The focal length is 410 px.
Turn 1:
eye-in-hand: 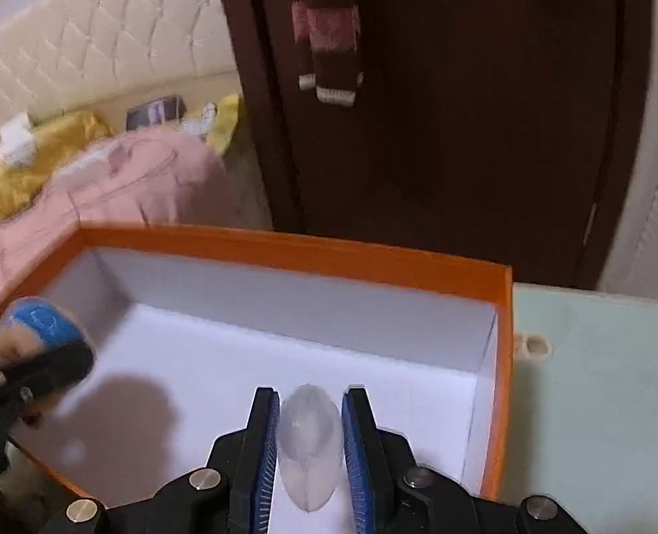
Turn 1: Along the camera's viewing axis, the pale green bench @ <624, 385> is 6.6 inches out.
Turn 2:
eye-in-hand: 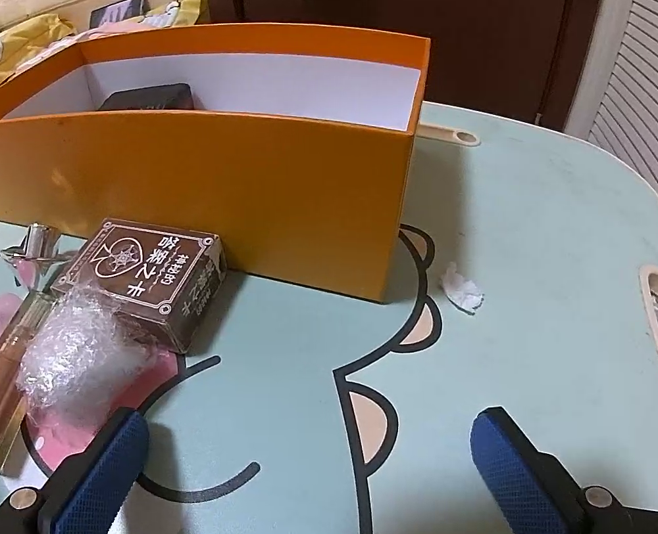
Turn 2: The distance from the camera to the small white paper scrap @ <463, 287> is 6.0 inches.
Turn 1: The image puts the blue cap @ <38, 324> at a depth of 5.4 inches.
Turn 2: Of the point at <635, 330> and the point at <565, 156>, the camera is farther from the point at <565, 156>.
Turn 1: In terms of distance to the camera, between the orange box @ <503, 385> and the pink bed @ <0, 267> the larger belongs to the pink bed.
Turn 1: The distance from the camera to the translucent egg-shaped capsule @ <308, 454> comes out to 3.9 inches.
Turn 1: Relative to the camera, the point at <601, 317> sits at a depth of 8.2 inches.
